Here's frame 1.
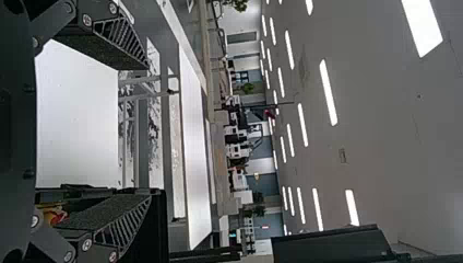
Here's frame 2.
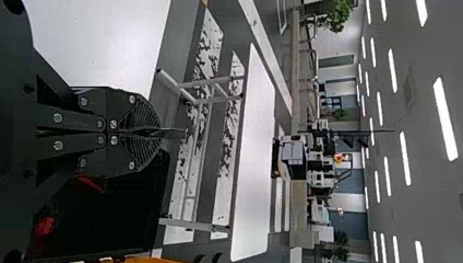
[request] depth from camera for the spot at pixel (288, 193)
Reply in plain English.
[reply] Along the camera's viewing axis, the spot at pixel (288, 193) is 591 centimetres out.
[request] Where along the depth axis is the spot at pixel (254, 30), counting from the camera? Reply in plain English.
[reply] The spot at pixel (254, 30) sits 389 centimetres from the camera.
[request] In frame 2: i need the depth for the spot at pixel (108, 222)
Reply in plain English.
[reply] From the look of it, the spot at pixel (108, 222) is 44 centimetres from the camera.
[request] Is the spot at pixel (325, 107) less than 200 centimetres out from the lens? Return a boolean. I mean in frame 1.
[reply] False
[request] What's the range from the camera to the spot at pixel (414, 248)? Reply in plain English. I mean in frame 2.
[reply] Seen from the camera, the spot at pixel (414, 248) lies at a depth of 491 centimetres.
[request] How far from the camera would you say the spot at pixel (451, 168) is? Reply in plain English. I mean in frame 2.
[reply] The scene depth at the spot at pixel (451, 168) is 331 centimetres.
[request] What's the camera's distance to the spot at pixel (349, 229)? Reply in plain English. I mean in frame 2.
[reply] Relative to the camera, the spot at pixel (349, 229) sits at a depth of 1120 centimetres.
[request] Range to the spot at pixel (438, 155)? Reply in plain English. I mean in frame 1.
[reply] Measured from the camera, the spot at pixel (438, 155) is 201 centimetres away.
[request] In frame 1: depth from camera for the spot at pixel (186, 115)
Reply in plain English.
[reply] Relative to the camera, the spot at pixel (186, 115) sits at a depth of 141 centimetres.
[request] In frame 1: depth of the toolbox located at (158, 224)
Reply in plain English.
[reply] The toolbox located at (158, 224) appears at a camera distance of 53 centimetres.
